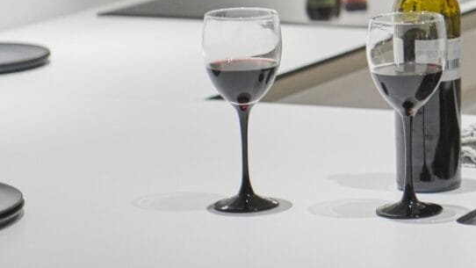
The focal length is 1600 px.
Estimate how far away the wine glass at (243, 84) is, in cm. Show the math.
Opposite edges: (242, 8), (242, 214)
True size: about 21.5 cm
Size in the image = 214 - 8 = 206 px
Depth = focal length * true size / size in the image = 1600 * 21.5 / 206 = 167.0 cm
